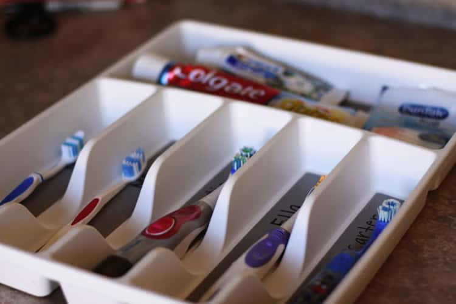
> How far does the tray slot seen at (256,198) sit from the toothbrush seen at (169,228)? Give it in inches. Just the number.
3.4
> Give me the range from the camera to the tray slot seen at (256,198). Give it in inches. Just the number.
35.3
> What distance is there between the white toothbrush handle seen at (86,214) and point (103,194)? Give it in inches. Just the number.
1.2
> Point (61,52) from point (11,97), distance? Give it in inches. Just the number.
4.3
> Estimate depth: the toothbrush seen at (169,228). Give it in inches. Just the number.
33.1
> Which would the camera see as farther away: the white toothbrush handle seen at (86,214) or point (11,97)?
point (11,97)
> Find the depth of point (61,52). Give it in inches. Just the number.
46.2
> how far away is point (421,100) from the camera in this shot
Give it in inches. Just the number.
39.2
